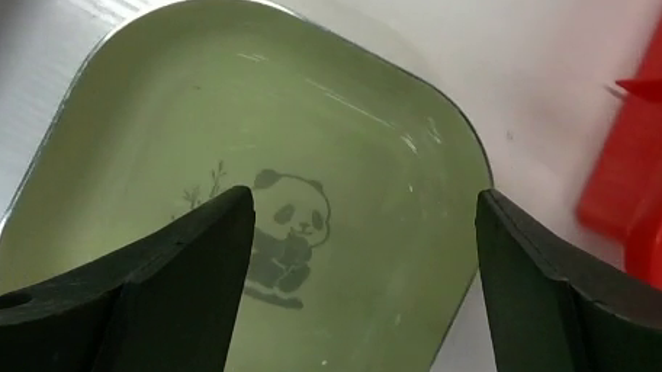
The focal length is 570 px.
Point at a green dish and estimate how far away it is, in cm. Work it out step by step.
Location: (218, 93)
Opposite edges: (47, 137), (443, 336)
Size in pixels = sqrt((443 - 47)^2 + (336 - 137)^2) = 443 px
Real size ≈ 14.7 cm
Distance = focal length * real size / size in pixels = 570 * 14.7 / 443 = 18.9 cm
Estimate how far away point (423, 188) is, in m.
0.21
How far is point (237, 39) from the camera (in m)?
0.20
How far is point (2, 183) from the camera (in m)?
0.20
